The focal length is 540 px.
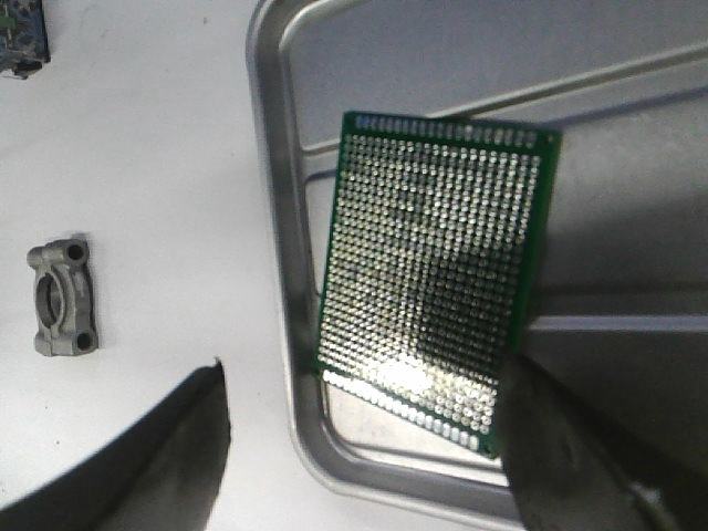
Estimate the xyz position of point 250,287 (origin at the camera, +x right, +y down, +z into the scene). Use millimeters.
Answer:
(-34, 12, 186)

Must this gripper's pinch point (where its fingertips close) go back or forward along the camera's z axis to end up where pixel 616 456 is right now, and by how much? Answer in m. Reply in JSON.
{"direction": "back", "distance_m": 0.041}

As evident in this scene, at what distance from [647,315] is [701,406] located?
0.76 inches

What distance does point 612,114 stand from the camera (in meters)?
0.112

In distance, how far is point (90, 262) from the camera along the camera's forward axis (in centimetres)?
25.0

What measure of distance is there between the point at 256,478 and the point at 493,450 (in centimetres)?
9.6

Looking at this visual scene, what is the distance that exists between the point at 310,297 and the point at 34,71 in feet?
0.654

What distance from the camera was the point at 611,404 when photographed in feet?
0.381

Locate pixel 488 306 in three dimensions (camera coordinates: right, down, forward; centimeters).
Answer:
(3.3, 1.3, 13.0)

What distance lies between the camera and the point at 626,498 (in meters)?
0.066

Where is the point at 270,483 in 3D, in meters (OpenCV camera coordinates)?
(-0.027, 0.079, 0.187)

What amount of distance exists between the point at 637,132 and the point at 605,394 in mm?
55

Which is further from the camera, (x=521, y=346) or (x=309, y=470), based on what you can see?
(x=309, y=470)

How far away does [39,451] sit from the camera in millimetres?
301

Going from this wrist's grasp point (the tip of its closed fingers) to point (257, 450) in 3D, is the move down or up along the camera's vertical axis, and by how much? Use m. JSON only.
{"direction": "down", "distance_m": 0.037}

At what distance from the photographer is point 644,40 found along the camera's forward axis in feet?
0.353

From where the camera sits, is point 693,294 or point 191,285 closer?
point 693,294

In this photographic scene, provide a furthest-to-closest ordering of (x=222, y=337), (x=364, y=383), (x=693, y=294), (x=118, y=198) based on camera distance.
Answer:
1. (x=118, y=198)
2. (x=222, y=337)
3. (x=364, y=383)
4. (x=693, y=294)

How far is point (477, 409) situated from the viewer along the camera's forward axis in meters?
0.134

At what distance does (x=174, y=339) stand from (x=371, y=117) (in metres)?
0.124

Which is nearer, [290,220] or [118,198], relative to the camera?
[290,220]

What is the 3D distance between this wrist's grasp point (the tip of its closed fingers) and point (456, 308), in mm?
35

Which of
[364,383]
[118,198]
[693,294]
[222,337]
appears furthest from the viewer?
[118,198]

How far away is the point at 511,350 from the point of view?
127mm

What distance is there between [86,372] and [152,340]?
0.195 feet

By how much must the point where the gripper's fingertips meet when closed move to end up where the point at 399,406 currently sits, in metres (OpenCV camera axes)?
(0.010, 0.010, 0.032)

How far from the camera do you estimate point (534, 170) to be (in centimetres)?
12.1
